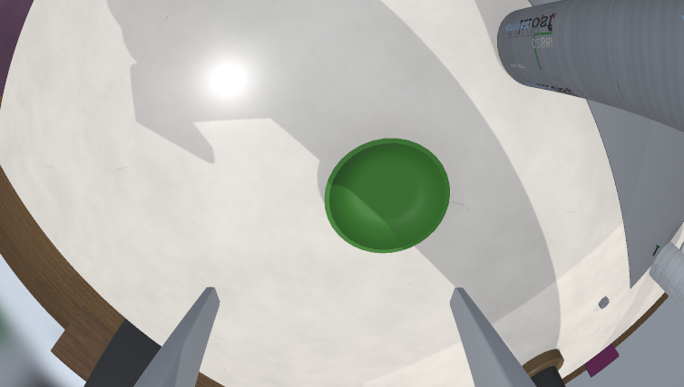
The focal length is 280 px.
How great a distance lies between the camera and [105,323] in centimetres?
169.0

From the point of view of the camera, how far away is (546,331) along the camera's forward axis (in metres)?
0.269

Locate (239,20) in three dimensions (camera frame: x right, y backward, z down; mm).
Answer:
(-62, -139, -105)

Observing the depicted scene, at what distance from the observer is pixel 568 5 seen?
0.247 ft

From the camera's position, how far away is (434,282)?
222 millimetres

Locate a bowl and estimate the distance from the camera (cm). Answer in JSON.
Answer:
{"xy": [386, 195], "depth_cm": 18.3}

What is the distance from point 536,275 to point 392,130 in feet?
0.686

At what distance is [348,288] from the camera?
224mm

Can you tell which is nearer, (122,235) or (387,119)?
(387,119)

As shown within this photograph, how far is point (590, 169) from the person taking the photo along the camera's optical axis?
175 mm

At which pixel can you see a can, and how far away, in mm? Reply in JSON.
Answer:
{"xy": [599, 68], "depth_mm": 68}

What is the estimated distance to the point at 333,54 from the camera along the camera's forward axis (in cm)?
15.0

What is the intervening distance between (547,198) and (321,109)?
7.54 inches

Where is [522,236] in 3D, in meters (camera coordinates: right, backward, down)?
(0.155, -0.203, 0.036)

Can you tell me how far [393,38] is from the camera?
0.145 metres

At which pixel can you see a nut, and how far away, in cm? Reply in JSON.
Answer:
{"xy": [603, 303], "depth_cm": 24.6}

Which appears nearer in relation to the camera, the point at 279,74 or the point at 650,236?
the point at 279,74

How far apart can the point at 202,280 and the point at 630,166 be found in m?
0.430

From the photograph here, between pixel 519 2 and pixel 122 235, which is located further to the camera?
pixel 122 235

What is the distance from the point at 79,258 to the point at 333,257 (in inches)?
12.27
